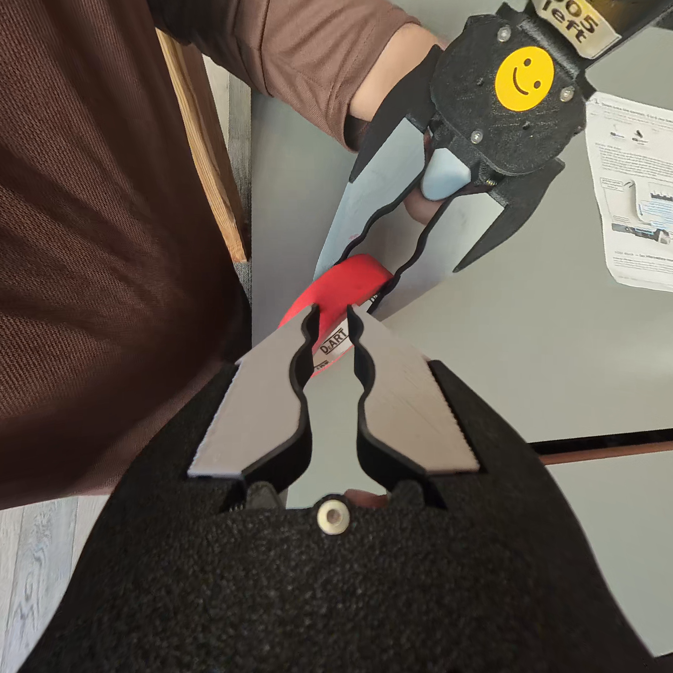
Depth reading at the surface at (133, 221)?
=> around 141mm
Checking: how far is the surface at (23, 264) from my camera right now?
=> around 105mm
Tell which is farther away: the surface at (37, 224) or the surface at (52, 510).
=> the surface at (52, 510)
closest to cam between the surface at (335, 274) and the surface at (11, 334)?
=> the surface at (11, 334)
